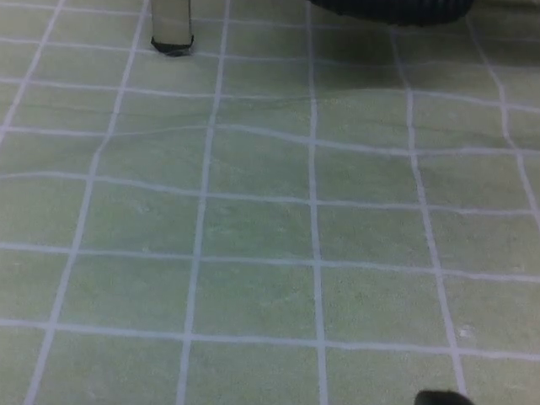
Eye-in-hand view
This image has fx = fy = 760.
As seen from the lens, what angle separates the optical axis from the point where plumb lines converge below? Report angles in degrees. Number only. 51
